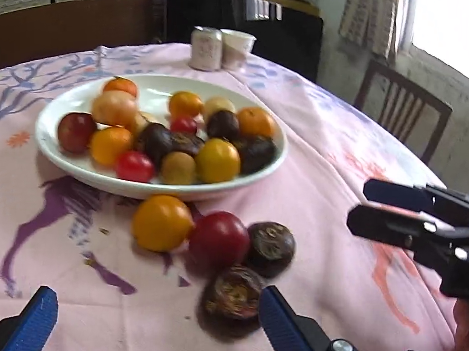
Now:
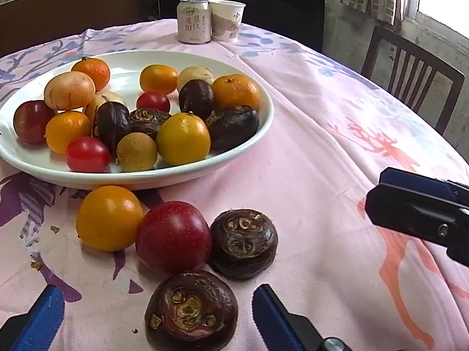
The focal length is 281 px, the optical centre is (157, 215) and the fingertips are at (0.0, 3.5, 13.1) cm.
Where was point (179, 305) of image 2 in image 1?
[229, 292]
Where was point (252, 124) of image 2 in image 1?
[273, 152]
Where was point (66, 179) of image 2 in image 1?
[118, 186]
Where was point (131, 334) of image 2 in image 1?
[183, 320]
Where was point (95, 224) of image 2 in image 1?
[154, 227]
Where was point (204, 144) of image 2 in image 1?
[236, 167]
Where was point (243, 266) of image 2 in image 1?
[270, 266]
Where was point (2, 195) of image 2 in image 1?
[45, 197]
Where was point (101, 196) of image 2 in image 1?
[157, 204]
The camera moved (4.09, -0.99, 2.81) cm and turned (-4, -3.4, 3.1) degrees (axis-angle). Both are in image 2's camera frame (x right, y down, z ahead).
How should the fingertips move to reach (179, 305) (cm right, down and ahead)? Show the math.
In image 1: (229, 292)
Lens distortion: small
Without the rotation = (229, 292) rotated by (4, 3.4, -3.1) degrees = (249, 268)
Shift in x = 249 - 179 = 70 px
Pixels from centre = 249 - 157 = 92 px
Depth = (focal length * move right - pixels from centre * move ahead) / shift = (281 * 4.09 - 92 * 2.81) / 70 = (1149.29 - 258.52) / 70 = 890.77 / 70 = 12.7 cm
Right of the camera ≈ 1.1 cm
Down from the camera ≈ 4.2 cm
From the fingertips = (right, down, depth) - fingertips = (1.1, 4.2, 12.7) - (0.0, 3.5, 13.1) = (1.1, 0.7, -0.4) cm
Would the fingertips close on that exact spot? yes
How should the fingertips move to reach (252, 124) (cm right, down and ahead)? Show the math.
In image 1: (273, 152)
Lens distortion: too large to triangulate
Estimated depth ≈ 18.9 cm
Right of the camera ≈ 7.0 cm
Down from the camera ≈ -6.6 cm
From the fingertips = (right, down, depth) - fingertips = (7.0, -6.6, 18.9) - (0.0, 3.5, 13.1) = (7.0, -10.1, 5.8) cm
Would the fingertips close on that exact spot? no
